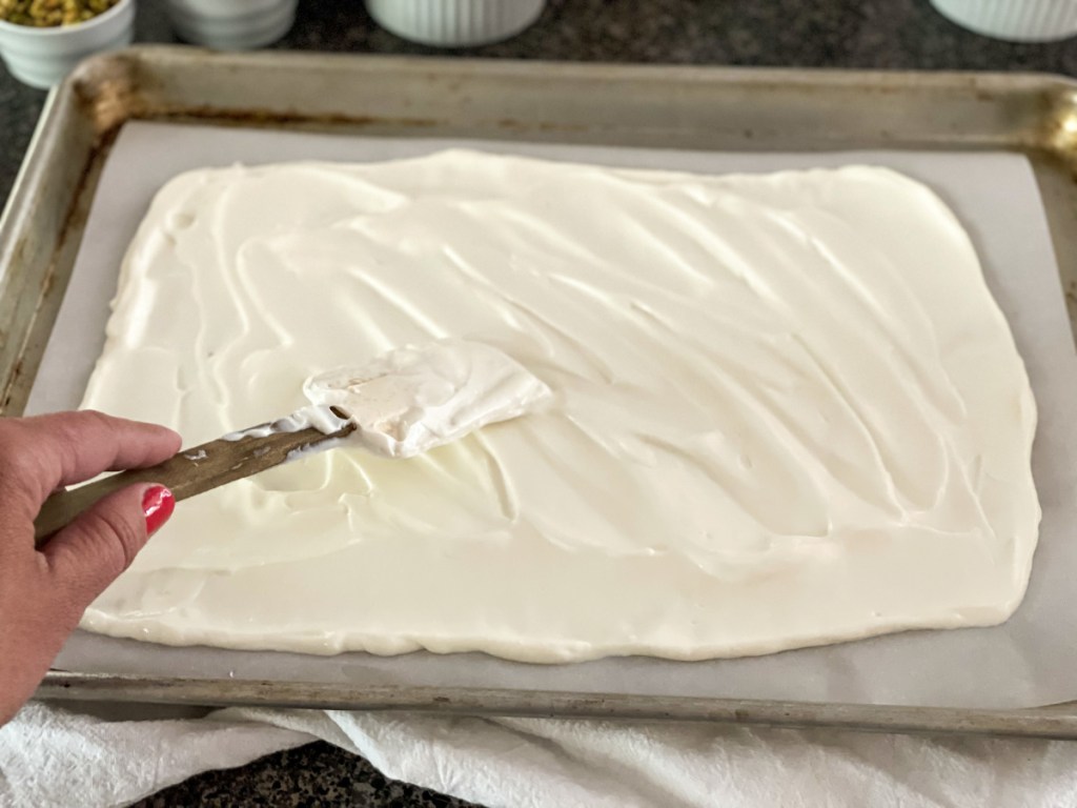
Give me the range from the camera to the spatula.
Approximately 62.4cm
